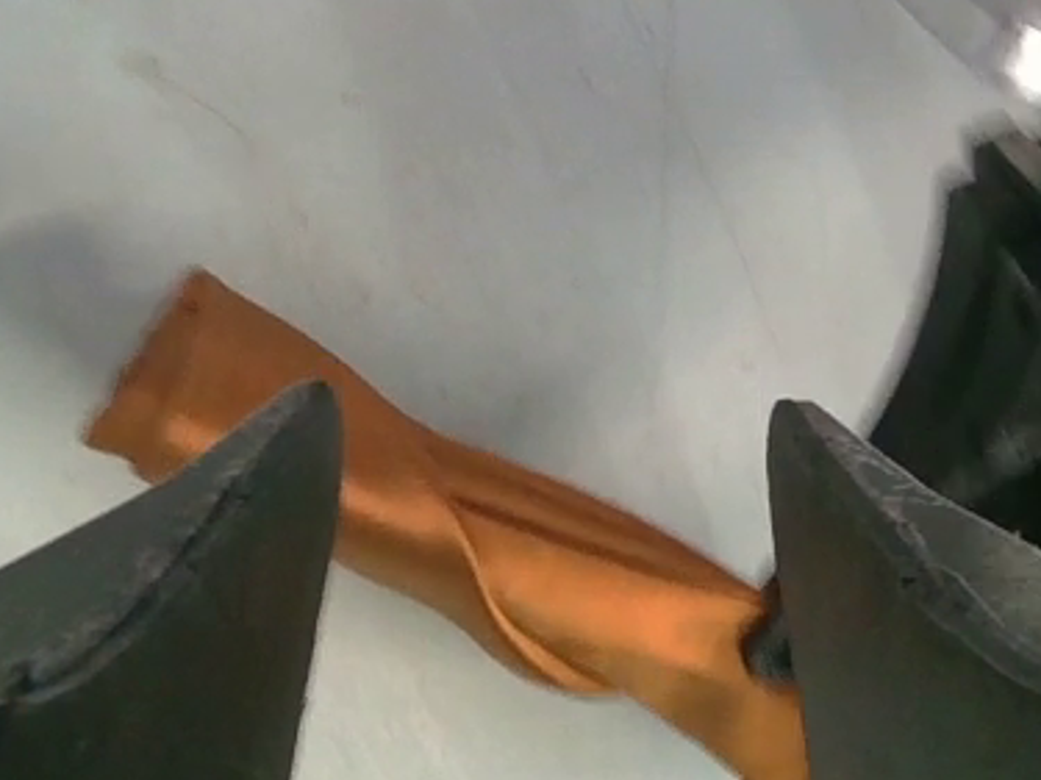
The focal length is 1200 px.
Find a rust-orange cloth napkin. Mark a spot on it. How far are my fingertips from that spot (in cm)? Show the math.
Where the fingertips would meet: pixel (554, 422), depth ≈ 14.9 cm
Rust-orange cloth napkin: pixel (589, 600), depth ≈ 25.4 cm
Forward = object depth - fingertip depth = 25.4 - 14.9 = 10.5 cm
Right of the fingertips ≈ 0.6 cm
Down from the fingertips ≈ 5.1 cm
Distance = √(forward² + right² + down²) = √(10.5² + 0.6² + 5.1²) = 11.7 cm
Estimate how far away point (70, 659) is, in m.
0.071
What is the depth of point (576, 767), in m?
0.338
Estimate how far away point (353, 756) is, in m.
0.297
